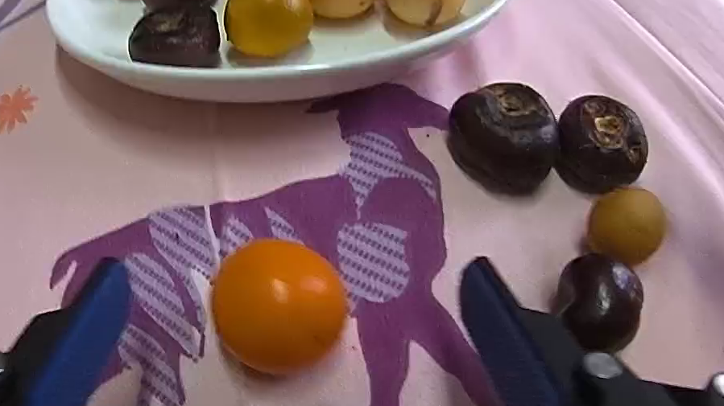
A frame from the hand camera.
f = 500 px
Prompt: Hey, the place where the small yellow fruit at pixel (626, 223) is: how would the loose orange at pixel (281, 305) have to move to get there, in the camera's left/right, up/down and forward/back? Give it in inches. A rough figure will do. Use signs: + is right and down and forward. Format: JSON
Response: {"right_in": 4, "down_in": -1, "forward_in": 1}

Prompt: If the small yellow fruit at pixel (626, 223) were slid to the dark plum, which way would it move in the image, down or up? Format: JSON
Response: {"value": "down"}

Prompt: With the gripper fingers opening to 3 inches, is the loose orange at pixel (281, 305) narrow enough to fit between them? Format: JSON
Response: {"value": true}

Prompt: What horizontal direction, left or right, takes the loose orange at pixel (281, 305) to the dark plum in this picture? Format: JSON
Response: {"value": "right"}

